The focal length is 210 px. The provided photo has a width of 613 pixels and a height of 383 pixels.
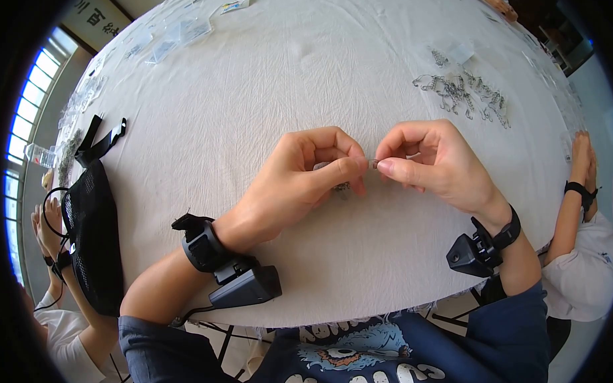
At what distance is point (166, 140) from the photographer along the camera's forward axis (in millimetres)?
229

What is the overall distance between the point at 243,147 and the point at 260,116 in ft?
0.138

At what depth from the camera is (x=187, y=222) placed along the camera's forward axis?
148 mm

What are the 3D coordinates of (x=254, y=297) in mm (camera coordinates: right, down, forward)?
(-43, 86, 148)

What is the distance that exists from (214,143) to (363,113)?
176 mm

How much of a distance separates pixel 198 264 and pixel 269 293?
0.063 meters

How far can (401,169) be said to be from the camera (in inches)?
5.43

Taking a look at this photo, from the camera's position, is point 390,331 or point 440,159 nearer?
point 440,159

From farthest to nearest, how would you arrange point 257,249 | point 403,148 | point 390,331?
point 390,331 → point 257,249 → point 403,148

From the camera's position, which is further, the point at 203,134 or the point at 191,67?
the point at 191,67

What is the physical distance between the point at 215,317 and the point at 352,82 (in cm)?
32.3

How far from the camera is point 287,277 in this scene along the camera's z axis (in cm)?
18.9

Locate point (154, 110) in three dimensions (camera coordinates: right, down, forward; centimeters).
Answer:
(-24.7, -13.2, 24.3)

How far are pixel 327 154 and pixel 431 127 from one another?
9.1 cm

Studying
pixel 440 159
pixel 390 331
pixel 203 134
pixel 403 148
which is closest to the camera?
pixel 440 159

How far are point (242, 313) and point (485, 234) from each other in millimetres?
260

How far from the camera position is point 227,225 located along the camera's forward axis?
5.66 inches

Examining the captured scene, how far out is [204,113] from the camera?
0.232 metres

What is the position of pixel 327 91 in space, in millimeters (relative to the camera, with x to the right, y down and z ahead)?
(24, -120, 224)

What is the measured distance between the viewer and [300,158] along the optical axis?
0.155 m

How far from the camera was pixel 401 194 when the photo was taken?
0.197 m

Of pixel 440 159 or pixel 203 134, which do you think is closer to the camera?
pixel 440 159

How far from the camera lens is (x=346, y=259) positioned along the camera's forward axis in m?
0.189
